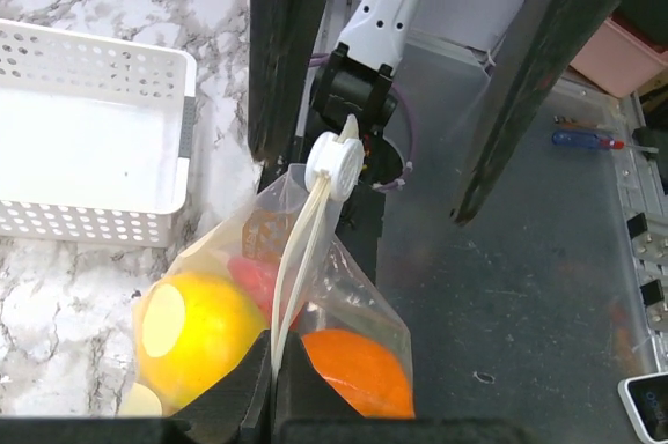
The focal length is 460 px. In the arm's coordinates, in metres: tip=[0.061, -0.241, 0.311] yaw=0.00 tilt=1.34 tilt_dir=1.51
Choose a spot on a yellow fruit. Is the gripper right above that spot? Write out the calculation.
Yellow fruit: at (193, 335)
Where the gripper would land: (280, 340)
Error right in the image ≈ -0.028 m
Error up in the image ≈ 0.007 m
Image right, in the arm's axes = (cos(yaw), sin(yaw)) = (cos(0.00), sin(0.00)) = (1.000, 0.000)
Image up, in the arm's axes = (-sin(yaw), cos(yaw)) = (0.000, 1.000)
Move = error right × image right + error up × image up = -0.028 × (1.000, 0.000) + 0.007 × (0.000, 1.000) = (-0.028, 0.007) m
New position = tip + move = (0.061, -0.241) + (-0.028, 0.007) = (0.033, -0.234) m
Length of the move = √((-0.028)² + 0.007²) = 0.029 m
Lined up (within 0.02 m)? 0.029 ≥ 0.02, so no
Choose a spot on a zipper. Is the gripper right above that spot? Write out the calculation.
Zipper: at (295, 266)
Where the gripper would land: (280, 340)
Error right in the image ≈ -0.002 m
Error up in the image ≈ 0.010 m
Image right, in the arm's axes = (cos(yaw), sin(yaw)) = (cos(0.00), sin(0.00)) = (1.000, 0.000)
Image up, in the arm's axes = (-sin(yaw), cos(yaw)) = (0.000, 1.000)
Move = error right × image right + error up × image up = -0.002 × (1.000, 0.000) + 0.010 × (0.000, 1.000) = (-0.002, 0.010) m
New position = tip + move = (0.061, -0.241) + (-0.002, 0.010) = (0.059, -0.231) m
Length of the move = √((-0.002)² + 0.010²) = 0.010 m
Lined up (within 0.02 m)? 0.010 < 0.02, so yes
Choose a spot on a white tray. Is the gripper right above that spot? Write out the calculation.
White tray: at (54, 208)
Where the gripper would land: (280, 340)
Error right in the image ≈ -0.159 m
Error up in the image ≈ 0.183 m
Image right, in the arm's axes = (cos(yaw), sin(yaw)) = (cos(0.00), sin(0.00)) = (1.000, 0.000)
Image up, in the arm's axes = (-sin(yaw), cos(yaw)) = (0.000, 1.000)
Move = error right × image right + error up × image up = -0.159 × (1.000, 0.000) + 0.183 × (0.000, 1.000) = (-0.159, 0.183) m
New position = tip + move = (0.061, -0.241) + (-0.159, 0.183) = (-0.098, -0.058) m
Length of the move = √((-0.159)² + 0.183²) = 0.242 m
Lined up (within 0.02 m)? 0.242 ≥ 0.02, so no
